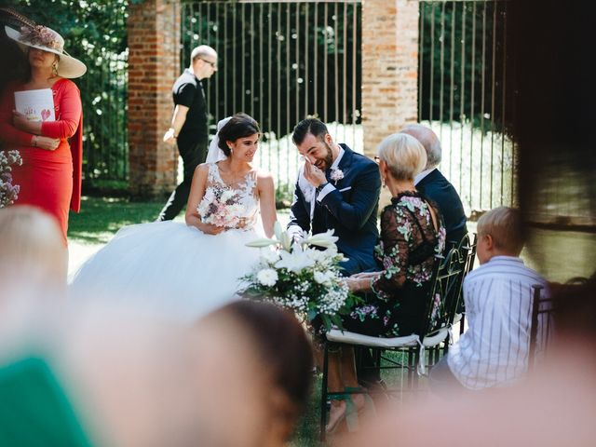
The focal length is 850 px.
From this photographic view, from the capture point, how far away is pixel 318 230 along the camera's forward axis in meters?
4.54

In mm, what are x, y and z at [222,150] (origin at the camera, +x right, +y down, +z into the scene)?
(-469, -452, 5262)

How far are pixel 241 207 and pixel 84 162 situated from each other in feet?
30.5

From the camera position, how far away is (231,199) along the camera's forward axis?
16.7 feet

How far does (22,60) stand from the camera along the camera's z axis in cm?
458

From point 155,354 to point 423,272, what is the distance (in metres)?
2.59

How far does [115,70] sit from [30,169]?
8415mm

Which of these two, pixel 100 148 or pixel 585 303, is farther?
pixel 100 148

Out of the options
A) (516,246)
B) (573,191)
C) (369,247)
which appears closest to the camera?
(573,191)

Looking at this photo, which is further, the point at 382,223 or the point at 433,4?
the point at 433,4

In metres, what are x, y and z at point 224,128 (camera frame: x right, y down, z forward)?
(-0.43, -0.56, 5.00)

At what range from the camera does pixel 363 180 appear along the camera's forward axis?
14.4ft

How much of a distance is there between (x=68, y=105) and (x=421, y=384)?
285cm

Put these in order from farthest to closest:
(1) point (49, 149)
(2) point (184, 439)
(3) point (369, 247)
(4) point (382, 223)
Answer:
1. (1) point (49, 149)
2. (3) point (369, 247)
3. (4) point (382, 223)
4. (2) point (184, 439)

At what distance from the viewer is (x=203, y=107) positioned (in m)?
9.02

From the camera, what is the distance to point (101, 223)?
10312mm

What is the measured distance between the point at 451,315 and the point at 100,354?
296 centimetres

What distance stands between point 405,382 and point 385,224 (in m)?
1.36

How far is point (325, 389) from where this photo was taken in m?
3.63

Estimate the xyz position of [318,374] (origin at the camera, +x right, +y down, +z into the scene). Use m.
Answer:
(0.11, 0.82, 4.59)

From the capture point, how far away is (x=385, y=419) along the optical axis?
1.21 m

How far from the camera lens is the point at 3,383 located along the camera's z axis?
3.43 ft
